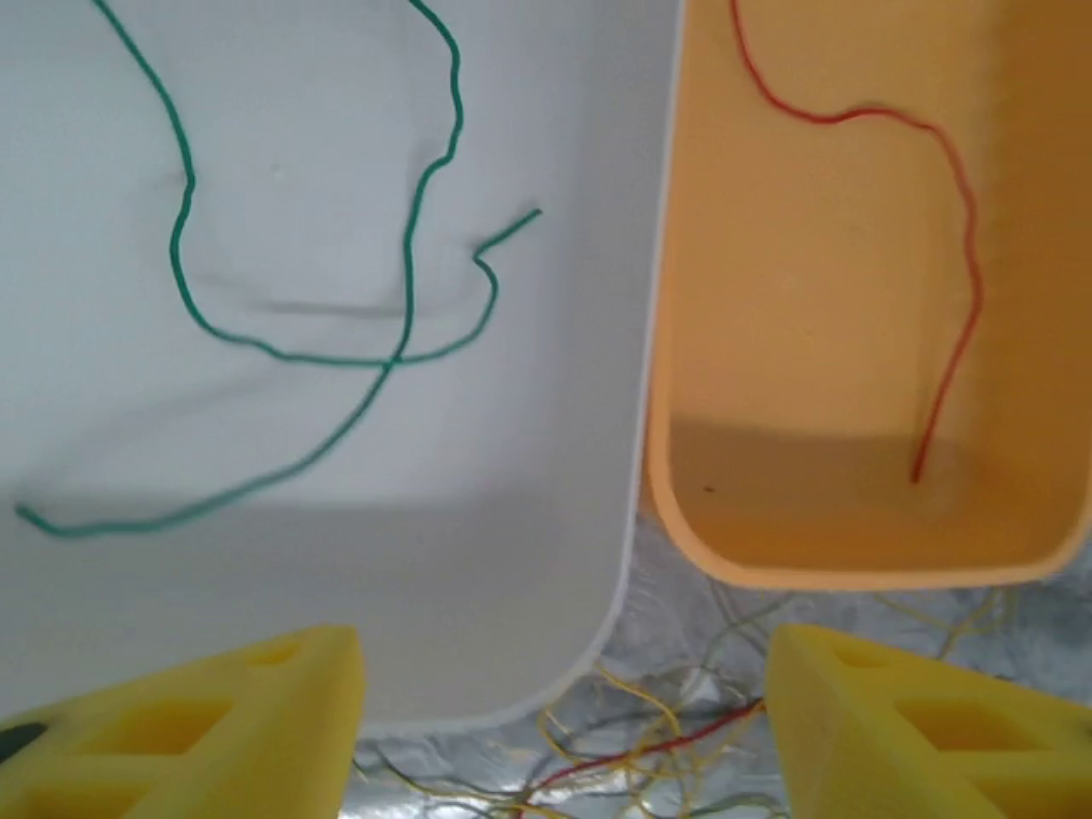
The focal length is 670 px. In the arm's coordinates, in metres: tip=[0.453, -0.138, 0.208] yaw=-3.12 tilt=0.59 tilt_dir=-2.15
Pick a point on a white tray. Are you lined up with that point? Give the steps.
White tray: at (461, 533)
Spot straight below the gripper: (397, 512)
Gap right in the picture ~ 0.026 m
Gap up in the picture ~ -0.010 m
Picture right, in the arm's axes = (cos(yaw), sin(yaw)) = (cos(-3.12), sin(-3.12)) = (-1.000, -0.022)
Picture up, in the arm's axes = (-sin(yaw), cos(yaw)) = (0.022, -1.000)
Move = gap right * picture right + gap up * picture up = 0.026 * (-1.000, -0.022) + (-0.010) * (0.022, -1.000) = (-0.026, 0.009) m
New position = tip + move = (0.453, -0.138) + (-0.026, 0.009) = (0.427, -0.129) m
Length of the move = sqrt((-0.026)**2 + 0.009**2) = 0.028 m
Lined up (within 0.02 m)? 0.028 >= 0.02, so no
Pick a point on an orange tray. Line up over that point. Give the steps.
Orange tray: at (816, 290)
Spot straight below the gripper: (397, 512)
Gap right in the picture ~ 0.208 m
Gap up in the picture ~ 0.104 m
Picture right, in the arm's axes = (cos(yaw), sin(yaw)) = (cos(-3.12), sin(-3.12)) = (-1.000, -0.022)
Picture up, in the arm's axes = (-sin(yaw), cos(yaw)) = (0.022, -1.000)
Move = gap right * picture right + gap up * picture up = 0.208 * (-1.000, -0.022) + 0.104 * (0.022, -1.000) = (-0.206, -0.109) m
New position = tip + move = (0.453, -0.138) + (-0.206, -0.109) = (0.247, -0.247) m
Length of the move = sqrt((-0.206)**2 + (-0.109)**2) = 0.233 m
Lined up already (within 0.02 m)? 0.233 >= 0.02, so no
